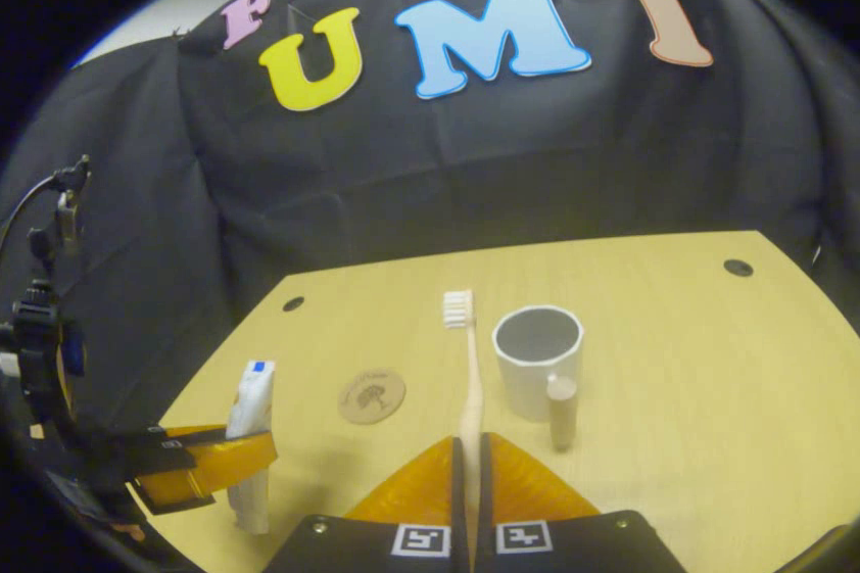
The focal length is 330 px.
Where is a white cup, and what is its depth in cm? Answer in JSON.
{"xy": [537, 335], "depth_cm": 31.5}
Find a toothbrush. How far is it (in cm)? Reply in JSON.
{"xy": [456, 309], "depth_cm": 19.0}
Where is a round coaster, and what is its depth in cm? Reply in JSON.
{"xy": [374, 393], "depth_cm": 37.0}
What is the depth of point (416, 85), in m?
0.52
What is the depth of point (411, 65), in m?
0.49
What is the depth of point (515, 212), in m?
0.63
